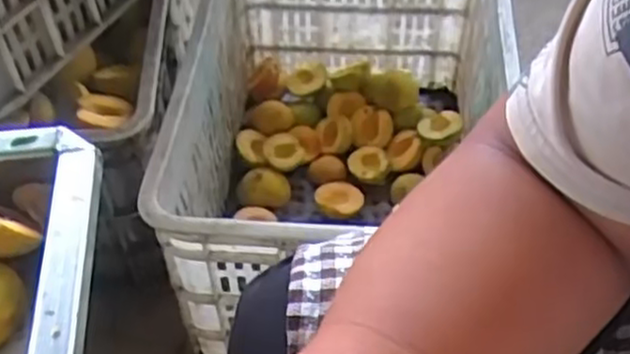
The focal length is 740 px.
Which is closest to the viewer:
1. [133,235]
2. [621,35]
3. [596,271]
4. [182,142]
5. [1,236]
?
[621,35]

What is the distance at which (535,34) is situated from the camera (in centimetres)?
148.6

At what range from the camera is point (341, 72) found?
3.803 ft

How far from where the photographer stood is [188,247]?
672 mm

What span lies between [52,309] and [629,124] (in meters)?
0.278

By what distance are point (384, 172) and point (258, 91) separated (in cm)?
25.2

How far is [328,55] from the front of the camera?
3.879ft

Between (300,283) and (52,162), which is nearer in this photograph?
(300,283)

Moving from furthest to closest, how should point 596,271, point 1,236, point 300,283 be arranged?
point 1,236 → point 300,283 → point 596,271

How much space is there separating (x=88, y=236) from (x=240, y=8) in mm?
734

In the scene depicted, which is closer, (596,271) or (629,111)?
(629,111)

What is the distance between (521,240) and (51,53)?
1.955ft

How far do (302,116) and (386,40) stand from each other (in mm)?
185

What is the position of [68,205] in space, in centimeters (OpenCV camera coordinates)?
(-13.8, 1.6, 41.3)

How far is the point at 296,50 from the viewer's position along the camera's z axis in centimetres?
117.7

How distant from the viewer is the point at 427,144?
1.053m

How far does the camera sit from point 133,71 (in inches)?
32.84

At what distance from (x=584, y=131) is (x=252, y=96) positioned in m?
0.909

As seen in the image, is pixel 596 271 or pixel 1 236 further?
pixel 1 236

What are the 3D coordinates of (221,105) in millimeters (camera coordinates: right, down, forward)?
(-116, -88, 918)

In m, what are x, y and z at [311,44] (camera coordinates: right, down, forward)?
(-0.006, -0.209, 1.178)

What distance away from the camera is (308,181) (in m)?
1.049

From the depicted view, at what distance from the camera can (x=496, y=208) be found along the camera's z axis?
0.315 metres
